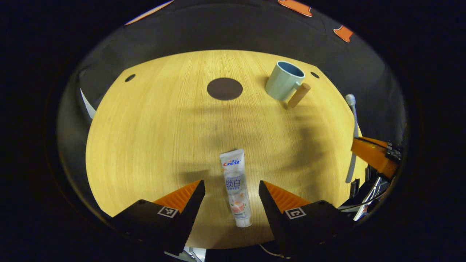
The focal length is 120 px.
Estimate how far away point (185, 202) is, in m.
0.087
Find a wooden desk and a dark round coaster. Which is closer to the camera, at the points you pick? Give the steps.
Wooden desk: pixel (153, 127), depth ≈ 21.9 cm
Dark round coaster: pixel (225, 88), depth ≈ 28.4 cm
Compare the depths: 21.9 < 28.4
Closer: wooden desk
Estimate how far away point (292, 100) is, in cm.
25.4
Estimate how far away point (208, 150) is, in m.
0.213
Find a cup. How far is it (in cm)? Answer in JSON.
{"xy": [284, 80], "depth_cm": 23.0}
